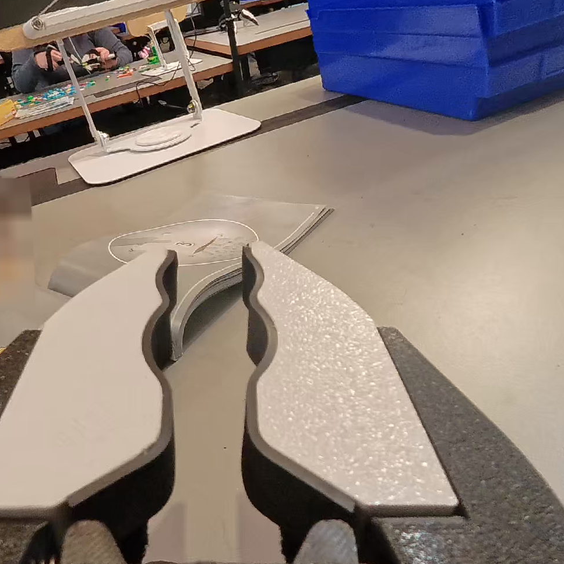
Operator: What's the z-distance of the grey table near (501, 271) from the camera (cm)?
Robot: 28.6 centimetres
Operator: hey which is further back, the white stand near (117, 10) or the grey booklet near (198, 228)
Robot: the white stand
Operator: Is the point at (436, 377) nearer to the point the photo was taken from than the point at (222, 26)? (Y/N)
Robot: Y
Operator: How far is the point at (180, 358) from where the picture was taken (cm)?
Robot: 25.3 centimetres
Operator: I'd like to know which is nearer the camera: the point at (411, 411) or the point at (207, 482).
Robot: the point at (411, 411)
